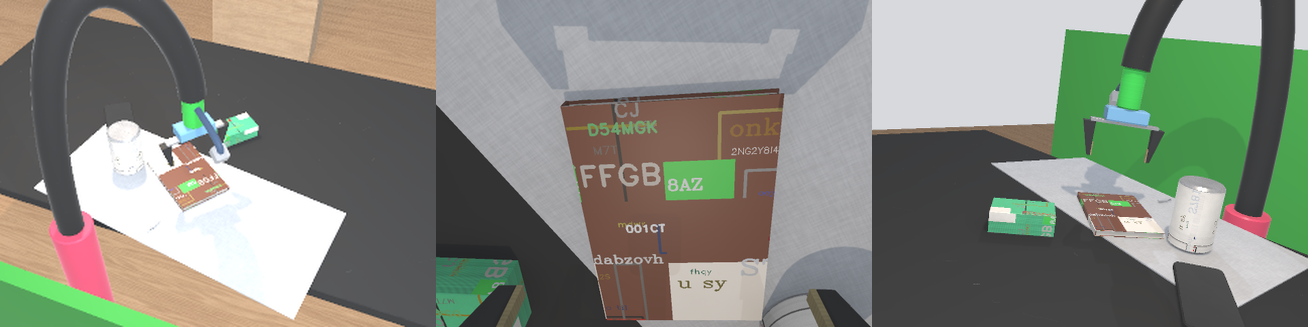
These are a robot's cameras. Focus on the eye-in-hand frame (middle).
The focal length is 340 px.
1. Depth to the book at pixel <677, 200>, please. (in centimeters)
21.2 cm
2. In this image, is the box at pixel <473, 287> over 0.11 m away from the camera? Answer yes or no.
yes
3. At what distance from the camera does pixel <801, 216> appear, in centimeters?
22.5 cm
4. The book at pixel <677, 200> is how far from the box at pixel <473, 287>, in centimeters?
15.8 cm
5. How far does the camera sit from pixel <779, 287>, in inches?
10.1 in
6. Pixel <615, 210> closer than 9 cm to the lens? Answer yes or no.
no
